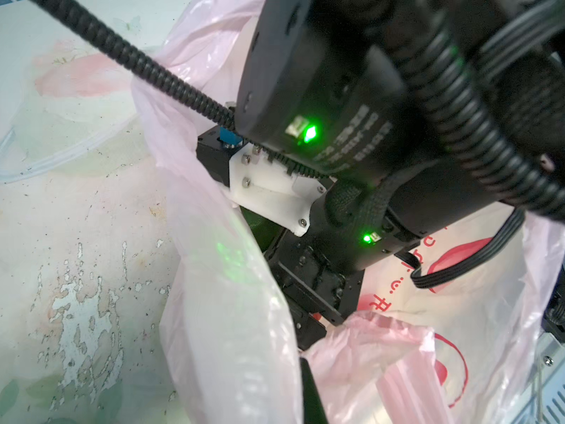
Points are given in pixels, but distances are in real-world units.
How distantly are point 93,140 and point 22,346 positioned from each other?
231mm

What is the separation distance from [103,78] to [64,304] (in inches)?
11.53

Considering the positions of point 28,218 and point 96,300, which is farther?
point 28,218

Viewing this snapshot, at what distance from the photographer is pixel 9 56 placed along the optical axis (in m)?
0.375

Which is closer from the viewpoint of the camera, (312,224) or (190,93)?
(190,93)

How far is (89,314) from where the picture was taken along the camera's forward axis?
0.254m

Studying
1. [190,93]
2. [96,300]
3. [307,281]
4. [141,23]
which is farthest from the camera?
[141,23]

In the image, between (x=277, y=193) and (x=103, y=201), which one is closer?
(x=277, y=193)

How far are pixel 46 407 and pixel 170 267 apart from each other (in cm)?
15.8

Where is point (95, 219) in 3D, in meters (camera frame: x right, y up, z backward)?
(-0.221, -0.009, -0.292)

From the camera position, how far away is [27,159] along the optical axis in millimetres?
316

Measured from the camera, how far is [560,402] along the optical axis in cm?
23.3

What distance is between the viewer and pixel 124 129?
340 mm

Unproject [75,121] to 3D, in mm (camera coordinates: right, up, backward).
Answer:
(-275, 113, -341)

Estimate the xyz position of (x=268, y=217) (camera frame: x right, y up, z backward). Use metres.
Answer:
(-0.009, -0.004, -0.160)

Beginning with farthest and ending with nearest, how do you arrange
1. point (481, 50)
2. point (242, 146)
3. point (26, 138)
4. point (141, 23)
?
point (141, 23)
point (26, 138)
point (242, 146)
point (481, 50)

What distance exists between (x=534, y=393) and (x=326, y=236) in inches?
12.46

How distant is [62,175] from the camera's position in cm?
31.1

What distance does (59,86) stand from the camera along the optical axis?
1.182ft

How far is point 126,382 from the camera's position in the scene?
232 millimetres

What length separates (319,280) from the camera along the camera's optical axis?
0.150 metres

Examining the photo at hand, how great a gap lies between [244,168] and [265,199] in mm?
23

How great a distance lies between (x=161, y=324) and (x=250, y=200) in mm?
177
